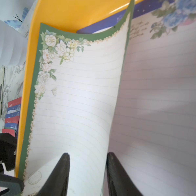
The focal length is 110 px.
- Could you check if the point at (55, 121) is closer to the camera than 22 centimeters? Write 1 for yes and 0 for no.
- 1
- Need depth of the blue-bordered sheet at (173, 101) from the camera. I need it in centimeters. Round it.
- 10 centimeters.
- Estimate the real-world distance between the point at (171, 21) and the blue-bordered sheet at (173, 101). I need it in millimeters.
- 65 millimeters.
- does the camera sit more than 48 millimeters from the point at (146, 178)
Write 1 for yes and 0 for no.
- 1
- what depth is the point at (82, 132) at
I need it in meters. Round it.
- 0.15 meters.
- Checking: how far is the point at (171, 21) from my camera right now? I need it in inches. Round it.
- 4 inches.
